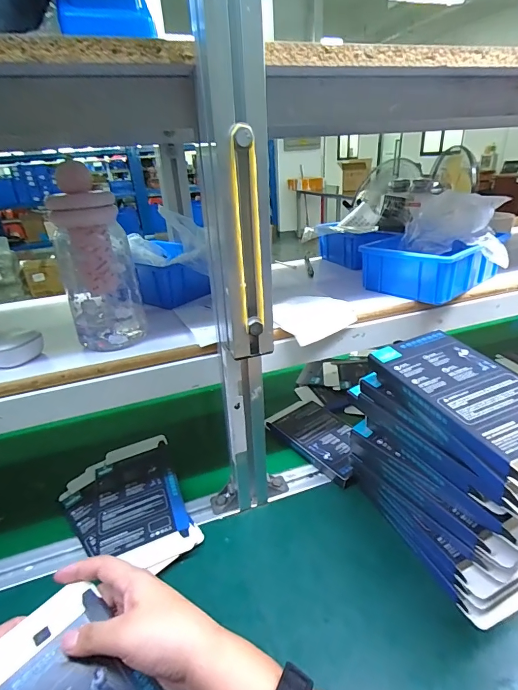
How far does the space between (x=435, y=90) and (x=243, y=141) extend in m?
0.275

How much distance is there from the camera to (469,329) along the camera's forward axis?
91.7 cm

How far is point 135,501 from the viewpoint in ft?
1.651

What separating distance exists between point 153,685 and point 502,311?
60.8 centimetres

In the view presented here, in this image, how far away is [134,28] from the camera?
28.2cm

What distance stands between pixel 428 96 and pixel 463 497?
41.3 cm

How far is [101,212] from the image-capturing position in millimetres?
407

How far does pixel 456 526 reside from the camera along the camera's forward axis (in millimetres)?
367

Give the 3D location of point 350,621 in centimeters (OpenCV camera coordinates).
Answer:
(9.0, 27.4, 37.2)

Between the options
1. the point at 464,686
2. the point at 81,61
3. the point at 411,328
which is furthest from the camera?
the point at 411,328

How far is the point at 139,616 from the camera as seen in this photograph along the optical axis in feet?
0.923

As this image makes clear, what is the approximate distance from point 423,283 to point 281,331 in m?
0.203

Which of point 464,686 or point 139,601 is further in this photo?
point 464,686

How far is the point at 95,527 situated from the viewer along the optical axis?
47.4cm

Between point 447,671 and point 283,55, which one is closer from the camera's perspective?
point 283,55

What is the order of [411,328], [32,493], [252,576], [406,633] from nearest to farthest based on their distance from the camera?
1. [406,633]
2. [252,576]
3. [411,328]
4. [32,493]

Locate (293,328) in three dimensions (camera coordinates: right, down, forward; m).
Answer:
(0.042, -0.020, 0.456)

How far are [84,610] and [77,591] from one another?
0.016 m

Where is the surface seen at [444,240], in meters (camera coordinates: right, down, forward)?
(0.267, -0.151, 0.540)

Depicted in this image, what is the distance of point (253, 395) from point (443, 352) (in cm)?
20.6

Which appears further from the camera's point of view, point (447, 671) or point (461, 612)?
point (461, 612)

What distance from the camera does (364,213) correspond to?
751 millimetres

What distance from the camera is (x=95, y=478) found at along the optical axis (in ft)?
1.818
